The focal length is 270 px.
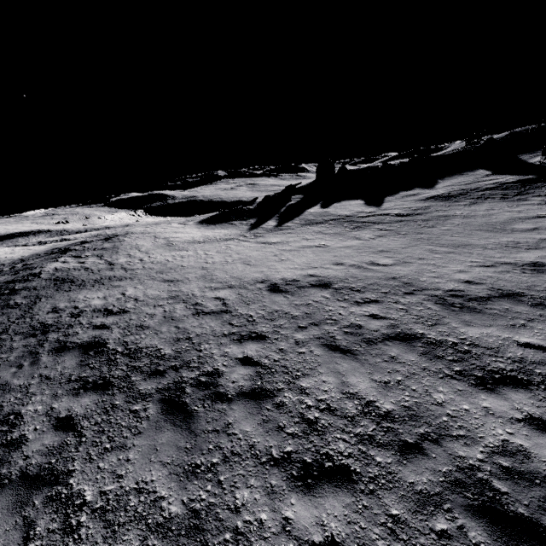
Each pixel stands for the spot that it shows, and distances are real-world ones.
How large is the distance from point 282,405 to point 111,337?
6257 mm

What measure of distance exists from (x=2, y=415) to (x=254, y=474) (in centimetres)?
616

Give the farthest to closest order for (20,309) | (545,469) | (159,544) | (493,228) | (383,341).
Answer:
(493,228), (20,309), (383,341), (545,469), (159,544)

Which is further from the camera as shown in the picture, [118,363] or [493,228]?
[493,228]

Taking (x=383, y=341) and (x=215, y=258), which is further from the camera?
(x=215, y=258)

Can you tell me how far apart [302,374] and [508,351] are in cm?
483

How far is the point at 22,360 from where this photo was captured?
8.15 meters

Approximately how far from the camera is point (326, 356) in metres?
6.99

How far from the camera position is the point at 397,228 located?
1836cm

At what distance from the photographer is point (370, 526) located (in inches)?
149

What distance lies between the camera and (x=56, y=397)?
6.64 meters

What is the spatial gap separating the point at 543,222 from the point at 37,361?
22790mm

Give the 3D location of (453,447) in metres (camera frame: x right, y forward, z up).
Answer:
(3.02, 4.56, -2.92)

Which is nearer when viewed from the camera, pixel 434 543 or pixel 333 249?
pixel 434 543

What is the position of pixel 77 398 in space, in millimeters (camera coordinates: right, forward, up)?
(-4673, 6516, -3003)

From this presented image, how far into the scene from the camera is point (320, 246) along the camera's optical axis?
1666 cm

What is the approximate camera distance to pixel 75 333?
30.2 feet

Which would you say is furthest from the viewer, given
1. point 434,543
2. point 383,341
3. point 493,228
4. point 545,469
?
point 493,228

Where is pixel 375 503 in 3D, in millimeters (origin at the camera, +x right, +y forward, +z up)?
(1509, 4008, -3388)

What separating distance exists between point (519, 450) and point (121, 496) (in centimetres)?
648

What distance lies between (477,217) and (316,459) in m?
19.1

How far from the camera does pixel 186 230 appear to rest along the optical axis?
1044 inches

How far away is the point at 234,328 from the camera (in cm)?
860
